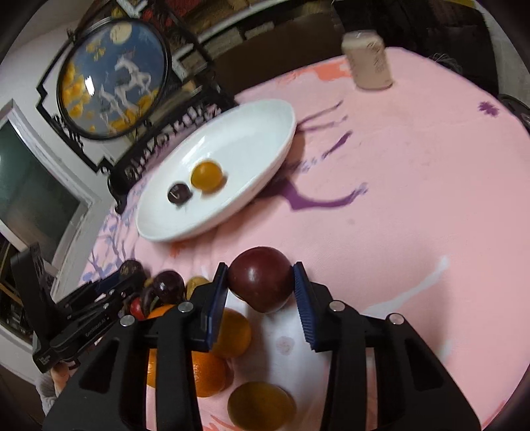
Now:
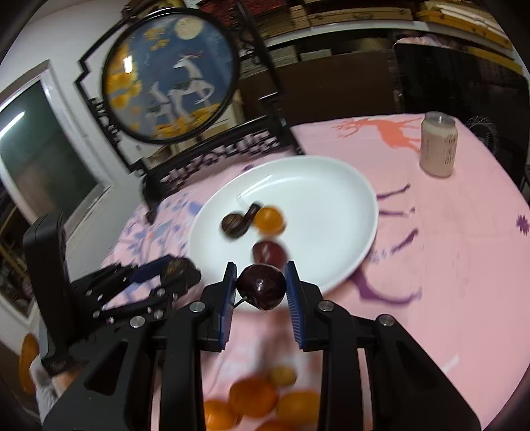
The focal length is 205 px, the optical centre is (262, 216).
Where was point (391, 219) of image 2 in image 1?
[321, 131]
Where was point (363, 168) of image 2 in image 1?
[296, 103]
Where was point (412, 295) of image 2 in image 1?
[355, 191]
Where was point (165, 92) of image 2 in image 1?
[111, 92]
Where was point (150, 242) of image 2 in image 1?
[120, 228]
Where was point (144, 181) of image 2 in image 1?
[109, 177]
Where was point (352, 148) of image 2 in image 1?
[288, 92]
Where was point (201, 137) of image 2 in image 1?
[150, 122]
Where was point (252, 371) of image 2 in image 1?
hidden
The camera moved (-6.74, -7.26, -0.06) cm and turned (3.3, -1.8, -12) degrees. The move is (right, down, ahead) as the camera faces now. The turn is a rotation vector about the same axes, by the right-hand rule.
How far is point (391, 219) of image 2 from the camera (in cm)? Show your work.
Same point in image 1: (321, 131)
Lens distortion: too large to triangulate
Depth by eye: about 21.8 cm
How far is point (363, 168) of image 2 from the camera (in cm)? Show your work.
Same point in image 1: (296, 103)
Lens distortion: too large to triangulate
Depth by eye: about 30.3 cm
